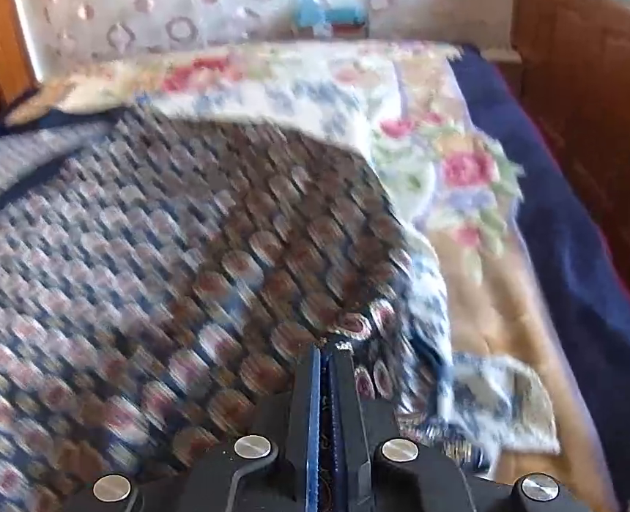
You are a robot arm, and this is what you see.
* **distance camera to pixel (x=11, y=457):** 5.5 in
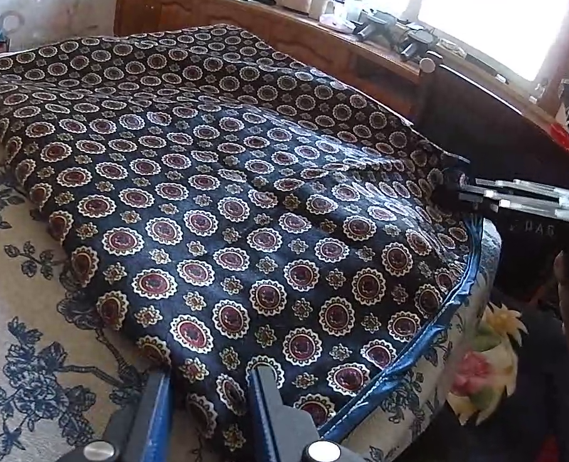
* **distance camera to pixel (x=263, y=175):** 8.3 in
